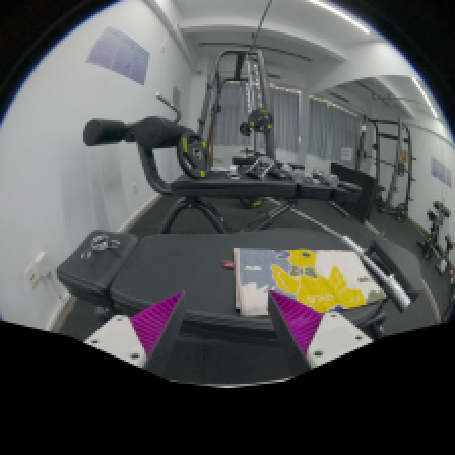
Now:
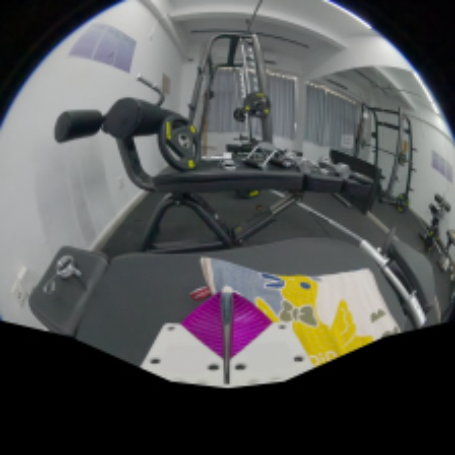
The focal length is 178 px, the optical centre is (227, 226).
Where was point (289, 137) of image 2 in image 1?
[293, 151]
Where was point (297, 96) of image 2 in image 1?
[301, 110]
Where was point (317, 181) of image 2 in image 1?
[309, 189]
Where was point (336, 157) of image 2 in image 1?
[335, 169]
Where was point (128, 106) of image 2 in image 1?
[156, 124]
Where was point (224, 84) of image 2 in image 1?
[231, 98]
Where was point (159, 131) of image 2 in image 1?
[177, 144]
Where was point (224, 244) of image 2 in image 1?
hidden
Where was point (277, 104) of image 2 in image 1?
[281, 118]
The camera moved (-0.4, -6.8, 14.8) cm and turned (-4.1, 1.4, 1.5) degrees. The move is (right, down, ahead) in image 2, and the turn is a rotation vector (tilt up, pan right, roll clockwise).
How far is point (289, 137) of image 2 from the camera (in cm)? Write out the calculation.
Same point in image 1: (293, 151)
Lens distortion: too large to triangulate
Depth ≈ 419.5 cm
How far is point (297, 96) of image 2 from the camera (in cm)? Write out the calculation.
Same point in image 1: (301, 110)
Lens distortion: too large to triangulate
Depth ≈ 348.3 cm
